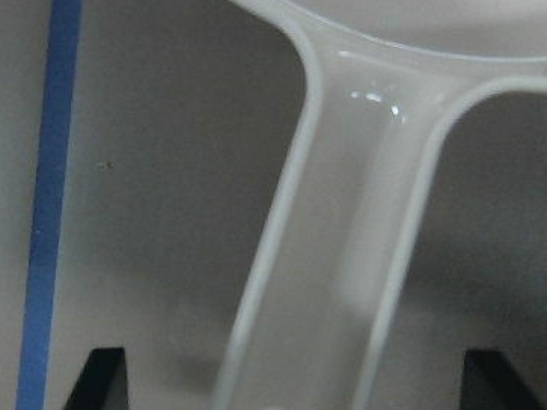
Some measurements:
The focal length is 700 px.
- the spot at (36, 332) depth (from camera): 23 centimetres
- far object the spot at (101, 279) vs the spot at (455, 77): the spot at (101, 279)
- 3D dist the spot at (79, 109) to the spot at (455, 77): 12 centimetres
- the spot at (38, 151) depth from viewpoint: 23 centimetres
